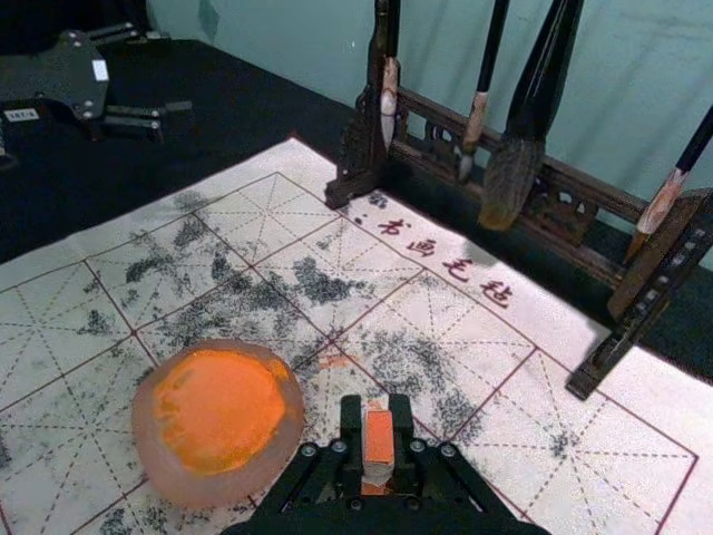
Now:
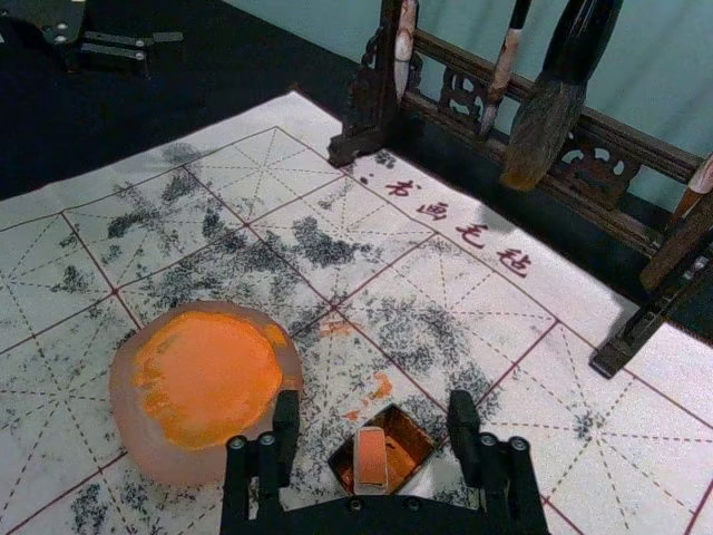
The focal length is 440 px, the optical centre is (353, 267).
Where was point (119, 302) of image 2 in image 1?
[138, 342]
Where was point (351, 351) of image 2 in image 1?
[347, 381]
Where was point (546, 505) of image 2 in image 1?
[524, 518]
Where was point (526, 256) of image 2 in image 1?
[507, 288]
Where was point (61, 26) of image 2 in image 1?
[88, 103]
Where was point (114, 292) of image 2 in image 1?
[133, 333]
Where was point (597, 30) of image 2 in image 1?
[547, 98]
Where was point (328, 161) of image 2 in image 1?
[325, 203]
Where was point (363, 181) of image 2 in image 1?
[358, 221]
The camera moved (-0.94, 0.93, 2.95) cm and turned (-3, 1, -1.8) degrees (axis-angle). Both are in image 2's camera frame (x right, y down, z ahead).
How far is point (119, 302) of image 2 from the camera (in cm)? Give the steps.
Match in image 1: (138, 342)
Lens distortion: small
With the camera's turn undone = (138, 342) rotated by (3, -1, 1.8) degrees = (128, 312)
Shift in y = 312 - 302 = 10 px
Pixels from centre = 312 - 267 = 45 px
Depth = (focal length · move down - pixels from centre · move ahead) / shift = (440 · 0.93 - 45 · 2.95) / 10 = (409.2 - 132.75) / 10 = 276.45 / 10 = 27.6 cm
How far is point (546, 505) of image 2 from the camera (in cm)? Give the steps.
Match in image 1: (524, 518)
Lens distortion: small
With the camera's turn undone = (524, 518) rotated by (3, -1, 1.8) degrees = (503, 492)
Shift in x = 503 - 546 = -43 px
Pixels from centre = 503 - 353 = 150 px
Depth = (focal length · move right - pixels from centre · move ahead) / shift = (440 · (-0.94) - 150 · 2.95) / (-43) = (-413.6 - 442.5) / (-43) = -856.1 / (-43) = 19.9 cm
